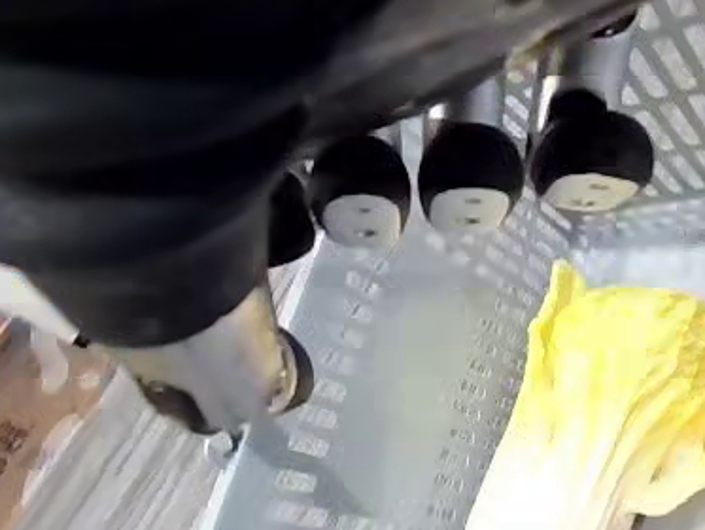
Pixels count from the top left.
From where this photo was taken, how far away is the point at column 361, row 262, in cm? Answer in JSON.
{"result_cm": 26.4}
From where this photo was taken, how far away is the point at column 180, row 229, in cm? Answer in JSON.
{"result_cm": 6.1}
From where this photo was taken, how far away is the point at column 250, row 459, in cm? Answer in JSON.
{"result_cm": 22.6}
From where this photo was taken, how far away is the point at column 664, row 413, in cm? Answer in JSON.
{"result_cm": 25.1}
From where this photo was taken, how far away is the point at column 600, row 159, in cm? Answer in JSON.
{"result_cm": 11.4}
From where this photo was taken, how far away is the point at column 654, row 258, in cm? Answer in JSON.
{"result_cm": 34.1}
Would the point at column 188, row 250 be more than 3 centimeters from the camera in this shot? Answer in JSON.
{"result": true}
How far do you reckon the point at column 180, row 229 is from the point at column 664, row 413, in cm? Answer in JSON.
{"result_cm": 25.4}
